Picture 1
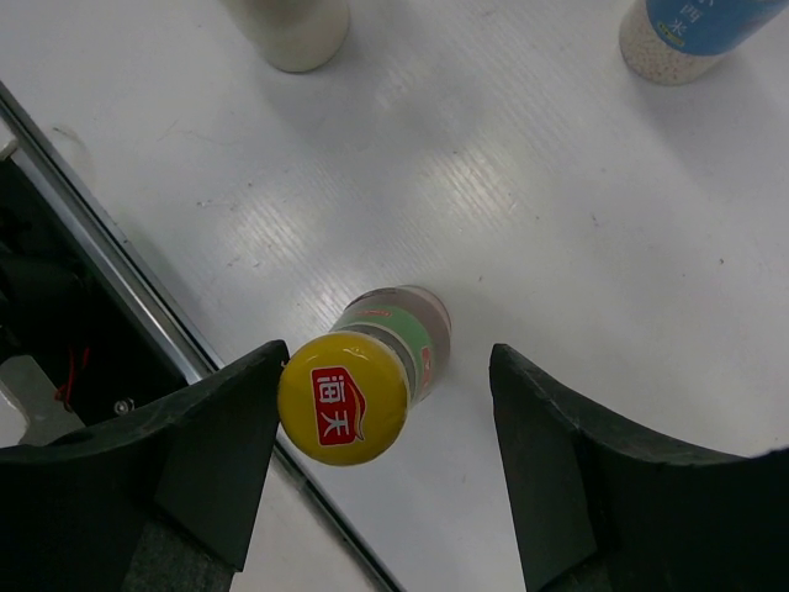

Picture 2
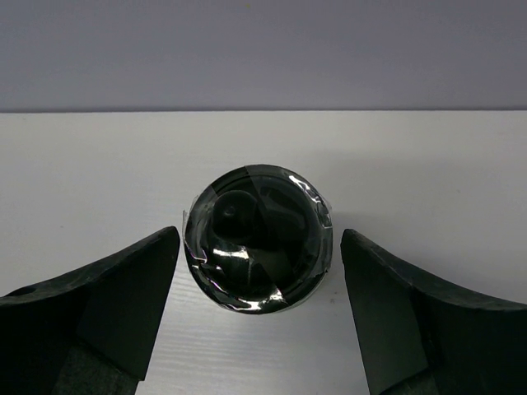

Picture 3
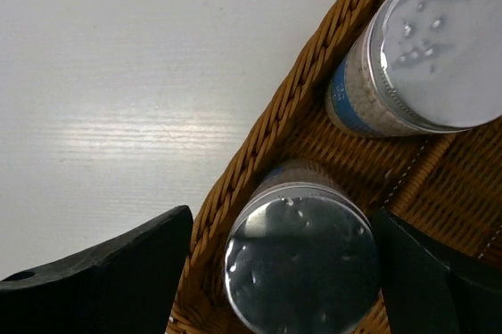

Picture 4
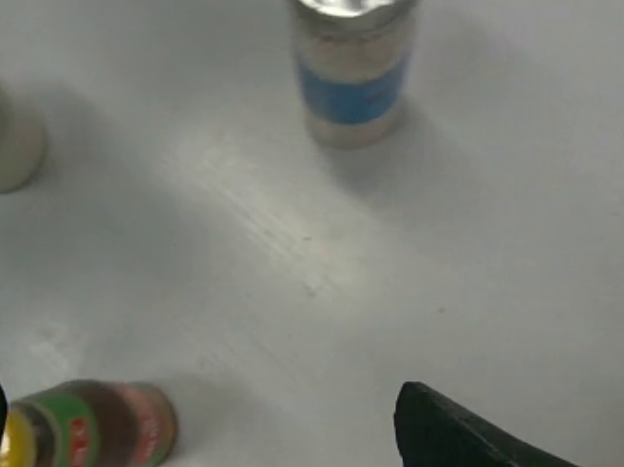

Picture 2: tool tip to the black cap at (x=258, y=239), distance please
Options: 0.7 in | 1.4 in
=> 1.4 in
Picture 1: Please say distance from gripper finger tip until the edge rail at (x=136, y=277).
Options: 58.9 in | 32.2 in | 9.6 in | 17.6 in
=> 9.6 in
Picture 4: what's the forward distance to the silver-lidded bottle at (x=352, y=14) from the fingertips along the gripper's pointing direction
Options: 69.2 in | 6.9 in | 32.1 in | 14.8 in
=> 6.9 in
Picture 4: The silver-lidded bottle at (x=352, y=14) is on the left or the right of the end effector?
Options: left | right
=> right
